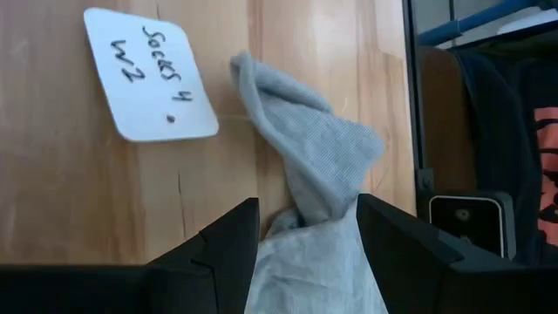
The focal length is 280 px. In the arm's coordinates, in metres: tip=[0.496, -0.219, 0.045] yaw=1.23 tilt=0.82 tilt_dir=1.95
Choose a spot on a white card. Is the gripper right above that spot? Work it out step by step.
White card: pixel (159, 105)
Going straight down, the gripper lands at: (262, 208)
Offset right in the image ≈ -0.053 m
Offset up in the image ≈ 0.033 m
Image right, in the arm's axes = (cos(yaw), sin(yaw)) = (cos(1.23), sin(1.23)) = (0.334, 0.942)
Image up, in the arm's axes = (-sin(yaw), cos(yaw)) = (-0.942, 0.334)
Move = offset right × image right + offset up × image up = -0.053 × (0.334, 0.942) + 0.033 × (-0.942, 0.334) = (-0.049, -0.039) m
Goal = tip + move = (0.496, -0.219) + (-0.049, -0.039) = (0.447, -0.258) m
Distance to move = √((-0.049)² + (-0.039)²) = 0.063 m
Lined up (within 0.02 m)? 0.063 ≥ 0.02, so no
